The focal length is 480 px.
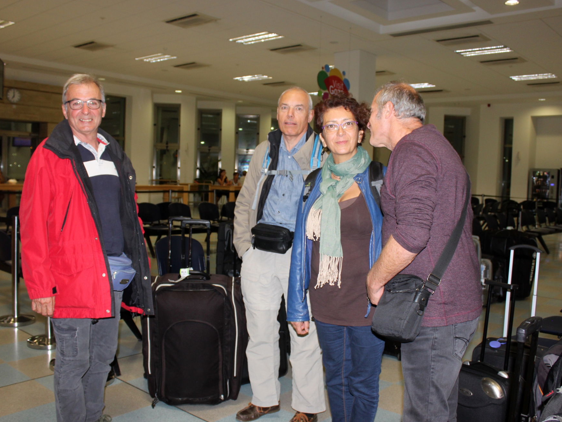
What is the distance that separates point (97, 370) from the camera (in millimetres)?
2233

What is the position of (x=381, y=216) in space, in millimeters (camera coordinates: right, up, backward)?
(383, -22, -1841)

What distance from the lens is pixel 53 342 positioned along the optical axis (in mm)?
3502

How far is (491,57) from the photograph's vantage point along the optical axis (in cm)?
1030

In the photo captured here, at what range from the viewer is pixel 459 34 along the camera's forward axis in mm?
8520

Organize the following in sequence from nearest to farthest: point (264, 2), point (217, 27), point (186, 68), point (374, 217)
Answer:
point (374, 217)
point (264, 2)
point (217, 27)
point (186, 68)

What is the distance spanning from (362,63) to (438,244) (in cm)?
909

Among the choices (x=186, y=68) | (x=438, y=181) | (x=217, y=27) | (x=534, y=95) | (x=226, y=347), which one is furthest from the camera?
(x=534, y=95)

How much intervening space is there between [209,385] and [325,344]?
0.94 metres

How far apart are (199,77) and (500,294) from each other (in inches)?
433

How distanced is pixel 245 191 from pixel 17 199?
31.0 feet

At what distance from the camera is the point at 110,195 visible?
7.14 ft

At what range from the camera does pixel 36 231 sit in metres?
1.93

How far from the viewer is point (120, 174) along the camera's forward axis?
2.25m

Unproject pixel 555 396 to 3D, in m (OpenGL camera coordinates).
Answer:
(0.81, -0.54, -1.43)

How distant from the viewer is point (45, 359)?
3238 millimetres

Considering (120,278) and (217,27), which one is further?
(217,27)

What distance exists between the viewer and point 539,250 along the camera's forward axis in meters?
2.90

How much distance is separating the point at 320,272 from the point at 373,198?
1.15 ft

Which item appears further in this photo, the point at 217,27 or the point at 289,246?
the point at 217,27

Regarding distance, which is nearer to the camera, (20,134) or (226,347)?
(226,347)

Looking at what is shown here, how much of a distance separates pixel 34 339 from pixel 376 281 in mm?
2983

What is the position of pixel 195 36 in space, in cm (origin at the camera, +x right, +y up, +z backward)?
(-167, 337, -938)
